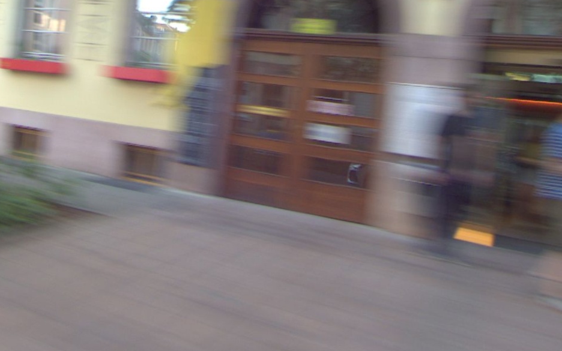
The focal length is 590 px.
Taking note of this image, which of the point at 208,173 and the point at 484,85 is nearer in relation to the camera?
the point at 208,173

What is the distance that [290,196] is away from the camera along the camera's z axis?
28.1 feet

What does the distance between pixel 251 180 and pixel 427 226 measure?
285 centimetres

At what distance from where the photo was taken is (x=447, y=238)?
6781mm

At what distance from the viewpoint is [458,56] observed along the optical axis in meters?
7.60

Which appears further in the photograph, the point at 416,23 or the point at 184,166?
the point at 184,166

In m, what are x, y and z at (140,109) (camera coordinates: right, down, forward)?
(-2.23, -1.00, 9.15)

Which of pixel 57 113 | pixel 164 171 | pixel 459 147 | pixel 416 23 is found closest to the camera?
pixel 459 147

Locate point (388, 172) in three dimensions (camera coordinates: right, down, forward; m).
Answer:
(1.34, -0.05, 7.92)

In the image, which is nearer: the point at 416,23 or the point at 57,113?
the point at 416,23

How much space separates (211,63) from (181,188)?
1.87 m

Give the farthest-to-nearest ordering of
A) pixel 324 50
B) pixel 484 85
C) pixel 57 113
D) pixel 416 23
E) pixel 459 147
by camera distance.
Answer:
1. pixel 484 85
2. pixel 57 113
3. pixel 324 50
4. pixel 416 23
5. pixel 459 147

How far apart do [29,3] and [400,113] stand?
268 inches

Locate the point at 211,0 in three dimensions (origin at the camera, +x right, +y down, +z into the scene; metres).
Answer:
(-1.02, -2.49, 8.59)

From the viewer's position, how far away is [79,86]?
31.2ft

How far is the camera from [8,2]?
10.0 meters

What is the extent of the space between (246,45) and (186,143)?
5.51 ft

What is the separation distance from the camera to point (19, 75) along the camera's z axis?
9985 mm

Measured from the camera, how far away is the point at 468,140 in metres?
6.60

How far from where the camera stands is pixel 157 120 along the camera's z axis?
9.07 metres

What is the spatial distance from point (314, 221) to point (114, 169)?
340 cm

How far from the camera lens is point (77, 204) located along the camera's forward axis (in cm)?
676

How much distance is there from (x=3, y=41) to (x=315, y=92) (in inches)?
232
